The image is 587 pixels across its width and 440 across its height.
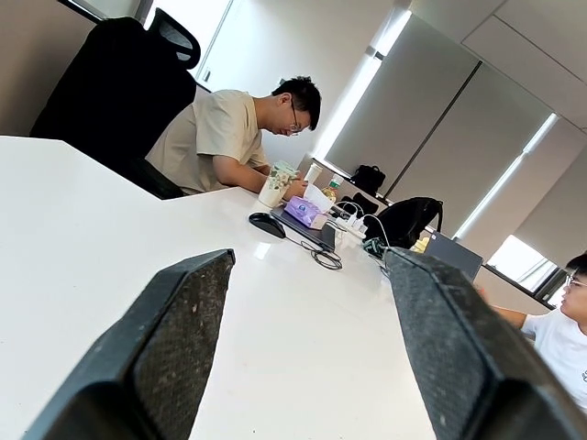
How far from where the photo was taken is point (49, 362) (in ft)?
0.634

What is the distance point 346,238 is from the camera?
4.033 feet

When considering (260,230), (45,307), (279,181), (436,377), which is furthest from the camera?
(279,181)

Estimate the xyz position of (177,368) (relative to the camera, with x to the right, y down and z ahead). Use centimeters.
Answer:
(-2.8, 2.9, 6.3)

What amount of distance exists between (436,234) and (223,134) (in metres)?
0.799

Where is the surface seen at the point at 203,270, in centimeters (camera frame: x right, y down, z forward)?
(-2.8, 0.9, 7.7)

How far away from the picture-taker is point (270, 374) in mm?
299

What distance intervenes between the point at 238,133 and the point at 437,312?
0.993 meters

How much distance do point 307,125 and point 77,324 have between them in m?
1.018

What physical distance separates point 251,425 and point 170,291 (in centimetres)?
22.7

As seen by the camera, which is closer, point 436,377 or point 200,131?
point 436,377

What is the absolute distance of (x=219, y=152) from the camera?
911 mm

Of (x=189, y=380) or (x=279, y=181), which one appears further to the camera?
(x=279, y=181)

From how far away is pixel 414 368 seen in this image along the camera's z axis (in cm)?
8.0

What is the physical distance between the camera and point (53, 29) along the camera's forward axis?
3.102 feet

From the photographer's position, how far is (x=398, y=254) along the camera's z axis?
0.300ft

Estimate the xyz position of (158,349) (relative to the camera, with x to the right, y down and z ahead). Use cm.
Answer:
(-2.9, 2.2, 5.6)

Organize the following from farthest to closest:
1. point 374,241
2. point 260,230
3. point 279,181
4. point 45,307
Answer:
point 374,241, point 279,181, point 260,230, point 45,307

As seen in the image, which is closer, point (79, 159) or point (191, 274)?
point (191, 274)

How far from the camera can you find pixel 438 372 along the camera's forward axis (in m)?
0.065

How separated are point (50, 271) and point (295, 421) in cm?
26.9

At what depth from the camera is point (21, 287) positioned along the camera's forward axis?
0.751ft

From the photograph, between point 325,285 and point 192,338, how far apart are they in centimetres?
55.8
